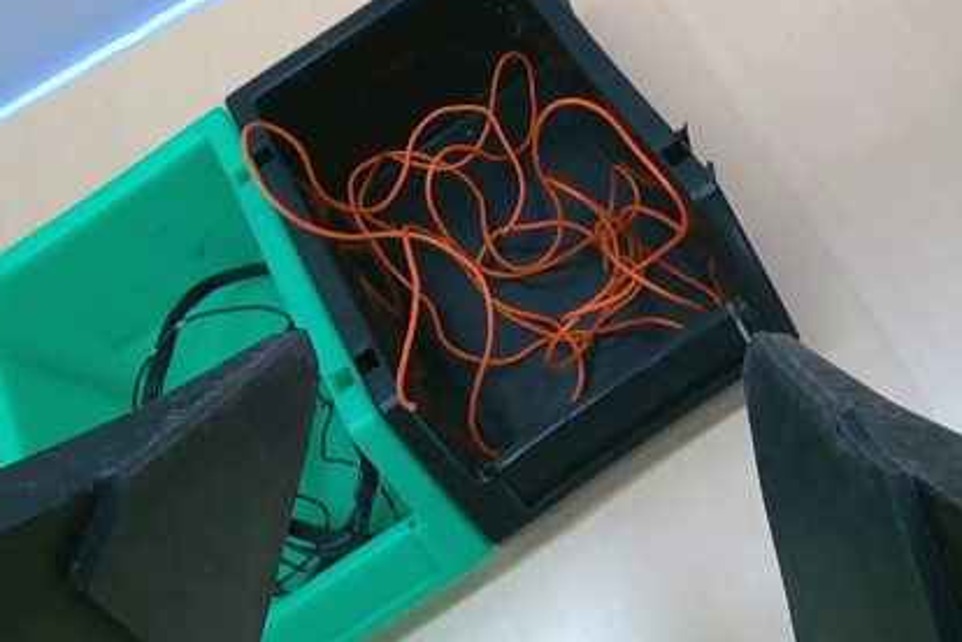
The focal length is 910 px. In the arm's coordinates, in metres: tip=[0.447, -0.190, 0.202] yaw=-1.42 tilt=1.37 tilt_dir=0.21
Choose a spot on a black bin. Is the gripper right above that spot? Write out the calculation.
Black bin: at (421, 50)
Where the gripper would land: (690, 532)
Gap right in the picture ~ -0.081 m
Gap up in the picture ~ 0.171 m
Picture right, in the arm's axes = (cos(yaw), sin(yaw)) = (cos(-1.42), sin(-1.42)) = (0.150, -0.989)
Picture up, in the arm's axes = (-sin(yaw), cos(yaw)) = (0.989, 0.150)
Move = gap right * picture right + gap up * picture up = -0.081 * (0.150, -0.989) + 0.171 * (0.989, 0.150) = (0.157, 0.106) m
Goal = tip + move = (0.447, -0.190) + (0.157, 0.106) = (0.604, -0.084) m
Distance to move = sqrt(0.157**2 + 0.106**2) = 0.189 m
Lined up (within 0.02 m)? 0.189 >= 0.02, so no
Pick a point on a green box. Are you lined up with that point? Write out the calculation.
Green box: at (59, 317)
Where the gripper would land: (690, 532)
Gap right in the picture ~ -0.231 m
Gap up in the picture ~ 0.083 m
Picture right, in the arm's axes = (cos(yaw), sin(yaw)) = (cos(-1.42), sin(-1.42)) = (0.150, -0.989)
Picture up, in the arm's axes = (-sin(yaw), cos(yaw)) = (0.989, 0.150)
Move = gap right * picture right + gap up * picture up = -0.231 * (0.150, -0.989) + 0.083 * (0.989, 0.150) = (0.047, 0.241) m
Goal = tip + move = (0.447, -0.190) + (0.047, 0.241) = (0.494, 0.051) m
Distance to move = sqrt(0.047**2 + 0.241**2) = 0.246 m
Lined up (within 0.02 m)? 0.246 >= 0.02, so no
